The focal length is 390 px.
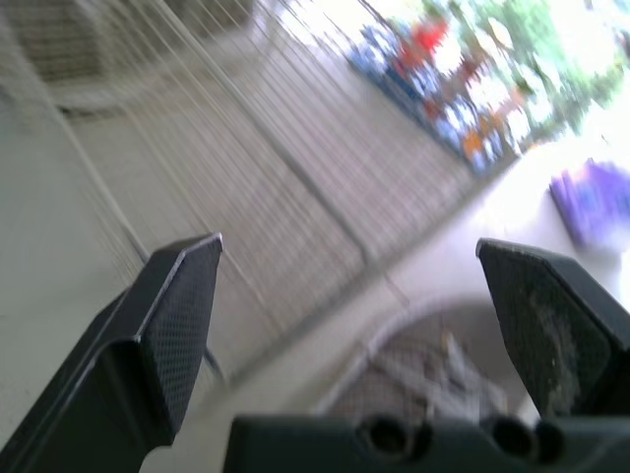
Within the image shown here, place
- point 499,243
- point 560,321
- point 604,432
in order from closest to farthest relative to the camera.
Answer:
point 604,432 → point 560,321 → point 499,243

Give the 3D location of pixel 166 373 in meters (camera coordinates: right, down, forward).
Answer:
(-0.027, 0.024, 0.068)

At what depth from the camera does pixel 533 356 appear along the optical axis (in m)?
0.077

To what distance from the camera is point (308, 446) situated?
0.045m

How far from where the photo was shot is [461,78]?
0.440m

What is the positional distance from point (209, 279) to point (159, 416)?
3.4cm

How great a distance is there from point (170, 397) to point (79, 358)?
1.8cm

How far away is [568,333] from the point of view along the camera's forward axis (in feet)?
0.221

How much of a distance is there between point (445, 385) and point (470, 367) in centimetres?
3.2

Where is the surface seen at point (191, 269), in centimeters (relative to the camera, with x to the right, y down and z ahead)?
(-2.7, 0.7, 8.2)

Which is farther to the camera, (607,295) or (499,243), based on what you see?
(499,243)

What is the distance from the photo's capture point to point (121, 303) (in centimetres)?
6.7

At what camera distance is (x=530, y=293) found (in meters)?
0.079

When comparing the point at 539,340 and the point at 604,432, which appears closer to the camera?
the point at 604,432

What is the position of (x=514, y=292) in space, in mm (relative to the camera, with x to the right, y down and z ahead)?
(44, 12, 85)

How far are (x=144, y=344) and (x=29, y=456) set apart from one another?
0.76 inches

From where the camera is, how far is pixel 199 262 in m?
0.087

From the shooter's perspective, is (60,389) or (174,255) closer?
(60,389)

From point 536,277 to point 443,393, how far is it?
24.5cm

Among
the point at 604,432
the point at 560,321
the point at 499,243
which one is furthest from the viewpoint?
the point at 499,243

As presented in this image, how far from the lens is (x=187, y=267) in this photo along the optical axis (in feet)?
0.261

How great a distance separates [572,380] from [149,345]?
73 mm

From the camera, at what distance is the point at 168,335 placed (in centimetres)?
6.9
